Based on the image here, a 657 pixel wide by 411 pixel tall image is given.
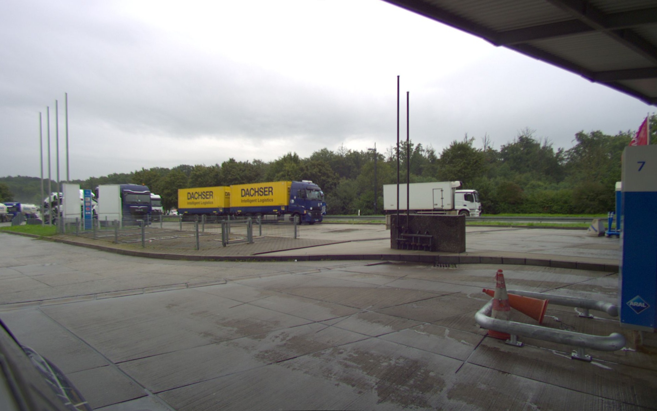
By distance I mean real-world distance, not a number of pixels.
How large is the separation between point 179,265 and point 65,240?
11166 mm

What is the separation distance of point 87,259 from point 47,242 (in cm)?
960

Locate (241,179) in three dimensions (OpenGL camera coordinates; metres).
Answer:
(-14.41, 4.23, -60.02)

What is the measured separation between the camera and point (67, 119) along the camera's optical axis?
25.3m

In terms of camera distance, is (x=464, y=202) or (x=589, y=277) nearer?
(x=589, y=277)

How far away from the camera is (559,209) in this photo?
124 feet

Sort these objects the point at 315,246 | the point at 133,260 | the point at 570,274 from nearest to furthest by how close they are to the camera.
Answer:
the point at 570,274, the point at 133,260, the point at 315,246

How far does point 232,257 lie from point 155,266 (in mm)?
1992

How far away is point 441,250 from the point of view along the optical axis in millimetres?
9791

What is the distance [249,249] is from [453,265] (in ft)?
20.6

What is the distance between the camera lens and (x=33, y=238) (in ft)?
65.9

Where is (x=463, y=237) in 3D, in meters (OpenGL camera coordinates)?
(4.01, -0.91, -9.76)

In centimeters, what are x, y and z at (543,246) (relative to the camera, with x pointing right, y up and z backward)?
(805, -151, -1251)

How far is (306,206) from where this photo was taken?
100 ft

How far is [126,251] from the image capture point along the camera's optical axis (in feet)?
38.1

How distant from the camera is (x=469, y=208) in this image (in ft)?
113

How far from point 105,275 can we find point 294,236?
7.59 meters

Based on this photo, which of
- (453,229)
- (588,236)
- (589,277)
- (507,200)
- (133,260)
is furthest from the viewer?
(507,200)

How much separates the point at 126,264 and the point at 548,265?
11.1 m

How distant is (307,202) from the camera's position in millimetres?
30440

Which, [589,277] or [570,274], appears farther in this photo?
[570,274]

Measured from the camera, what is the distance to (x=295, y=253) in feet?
33.1

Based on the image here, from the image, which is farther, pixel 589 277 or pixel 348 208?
pixel 348 208
